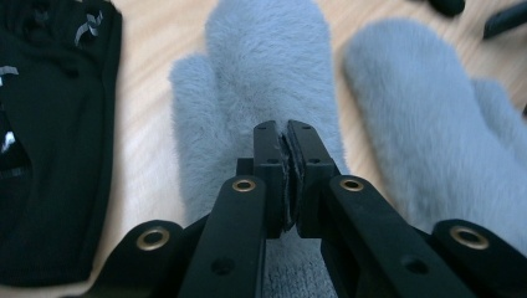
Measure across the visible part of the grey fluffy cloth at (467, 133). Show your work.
Physical size ~ 9.7 cm
Endpoints: (379, 164), (519, 115)
Apparent size = sqrt((519 - 379)**2 + (164 - 115)**2) = 148 px
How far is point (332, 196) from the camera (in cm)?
7.1
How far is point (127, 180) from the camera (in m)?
0.152
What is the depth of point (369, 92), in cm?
17.3
